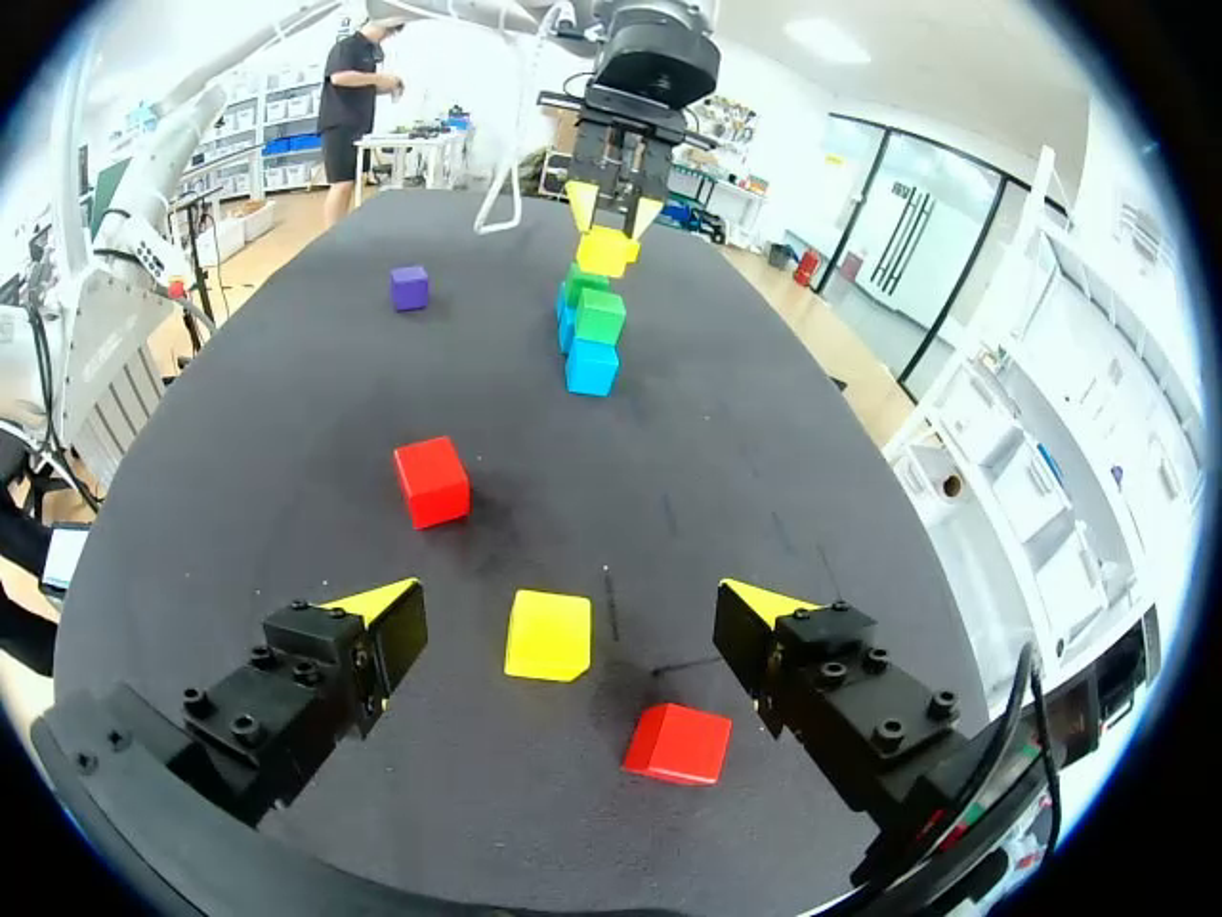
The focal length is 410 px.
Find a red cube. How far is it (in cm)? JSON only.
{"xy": [430, 469], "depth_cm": 17.9}
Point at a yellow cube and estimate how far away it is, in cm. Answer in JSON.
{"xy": [548, 625], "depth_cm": 14.2}
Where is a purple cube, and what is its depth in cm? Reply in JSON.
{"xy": [409, 281], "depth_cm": 30.0}
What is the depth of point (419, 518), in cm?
18.0
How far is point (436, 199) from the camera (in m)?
0.58
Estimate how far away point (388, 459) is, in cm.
21.2
